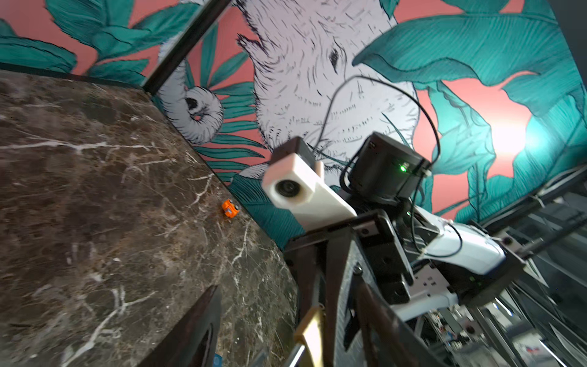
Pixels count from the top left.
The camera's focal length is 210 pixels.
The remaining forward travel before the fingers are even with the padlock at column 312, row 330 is 0.005 m.
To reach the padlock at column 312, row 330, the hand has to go right.
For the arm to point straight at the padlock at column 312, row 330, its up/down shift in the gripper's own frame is 0.036 m down.
